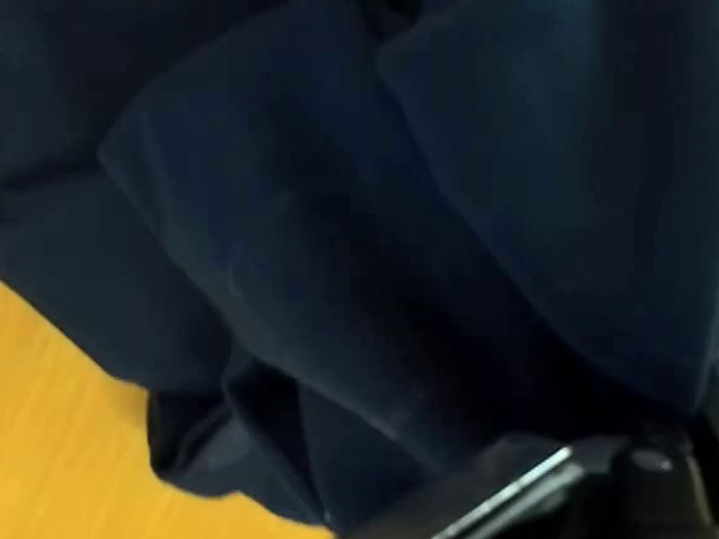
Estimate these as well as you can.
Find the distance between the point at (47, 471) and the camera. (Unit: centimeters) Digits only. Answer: 33.9
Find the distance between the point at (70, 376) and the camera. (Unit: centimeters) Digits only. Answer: 32.0
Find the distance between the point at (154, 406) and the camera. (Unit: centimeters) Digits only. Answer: 32.1
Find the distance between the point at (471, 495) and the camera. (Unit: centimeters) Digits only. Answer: 11.6
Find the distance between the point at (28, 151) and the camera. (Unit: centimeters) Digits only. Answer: 27.1
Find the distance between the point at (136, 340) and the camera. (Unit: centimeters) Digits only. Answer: 30.1
